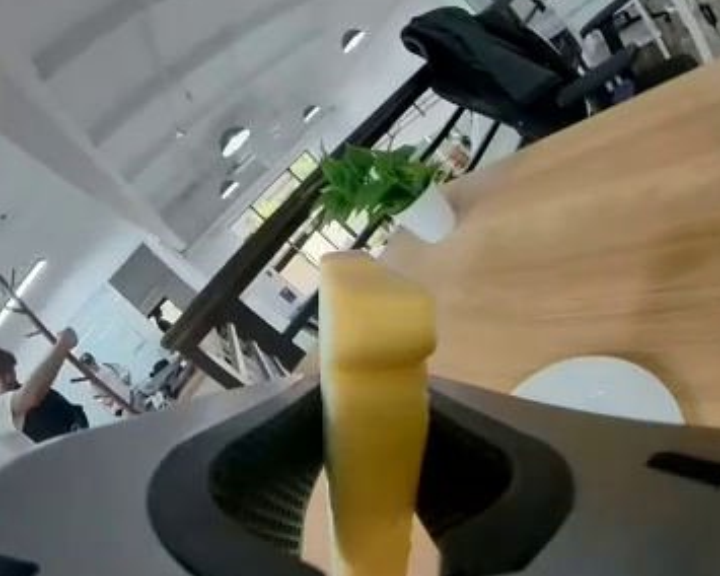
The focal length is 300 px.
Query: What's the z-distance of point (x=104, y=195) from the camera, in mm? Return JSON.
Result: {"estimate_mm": 2064}
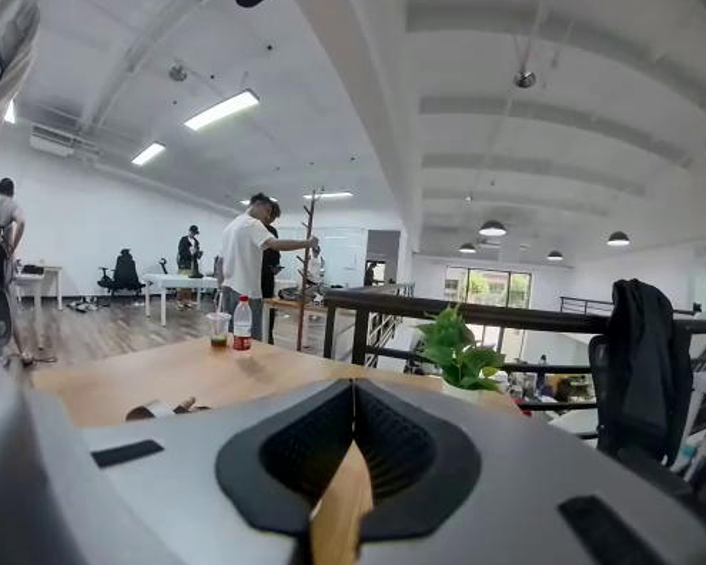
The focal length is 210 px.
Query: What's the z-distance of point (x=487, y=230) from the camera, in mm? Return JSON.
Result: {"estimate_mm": 3923}
